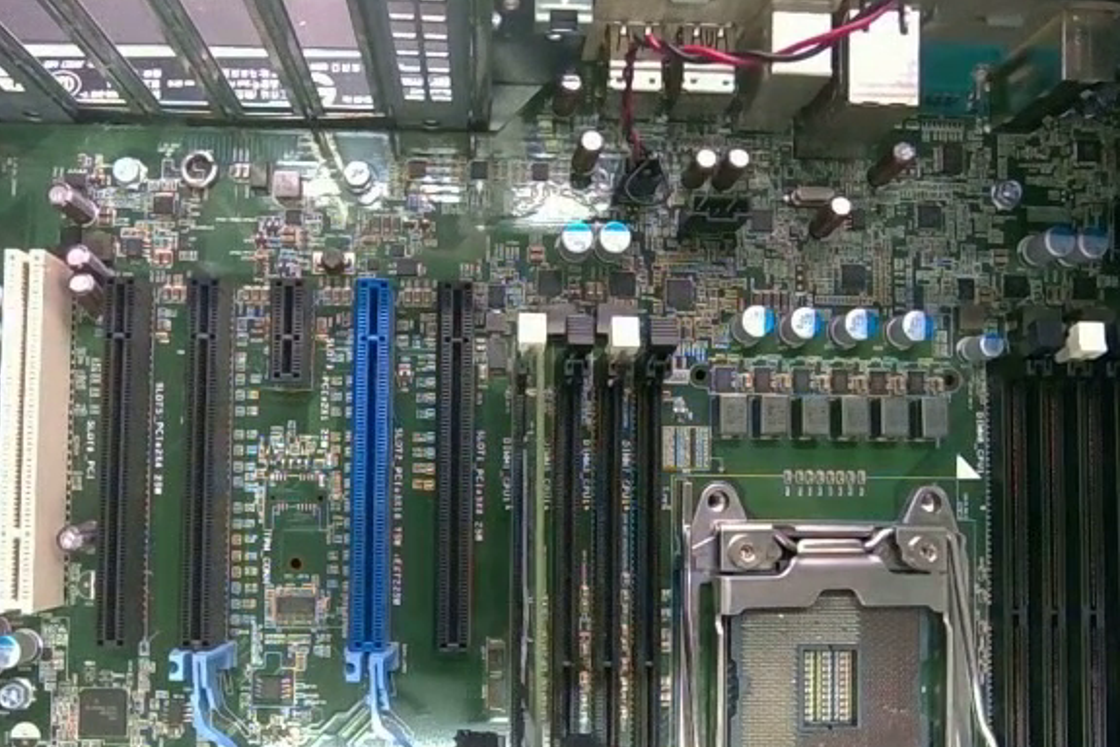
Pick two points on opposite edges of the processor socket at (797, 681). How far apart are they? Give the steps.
Actual size ≈ 7.9 cm
Endpoints: (676, 680), (980, 685)
Apparent size = √((980 - 676)² + (685 - 680)²) = 304 px
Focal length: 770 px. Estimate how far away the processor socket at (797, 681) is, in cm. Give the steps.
Depth = focal length · actual size / apparent size = 770 · 7.9 / 304 = 20.0 cm
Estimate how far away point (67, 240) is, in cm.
19.3
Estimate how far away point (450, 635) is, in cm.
19.1
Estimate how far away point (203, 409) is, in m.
0.192
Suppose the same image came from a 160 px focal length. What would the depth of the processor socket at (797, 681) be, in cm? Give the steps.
Depth = focal length · actual size / apparent size = 160 · 7.9 / 304 = 4.2 cm
